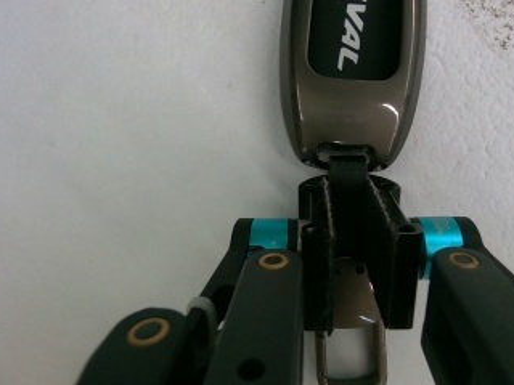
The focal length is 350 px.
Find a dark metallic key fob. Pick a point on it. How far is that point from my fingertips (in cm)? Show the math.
Where the fingertips would meet: pixel (337, 212), depth ~ 11.2 cm
Dark metallic key fob: pixel (354, 72), depth ~ 8.7 cm
Ahead = object depth - fingertip depth = 8.7 - 11.2 = -2.5 cm
Right of the fingertips ~ 0.2 cm
Down from the fingertips ~ -3.6 cm
Distance = sqrt(ahead**2 + right**2 + down**2) = sqrt((-2.5)**2 + 0.2**2 + (-3.6)**2) = 4.4 cm
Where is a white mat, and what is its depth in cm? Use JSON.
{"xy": [90, 121], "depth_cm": 11.1}
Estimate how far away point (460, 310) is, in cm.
5.7
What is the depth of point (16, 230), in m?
0.110
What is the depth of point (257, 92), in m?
0.112
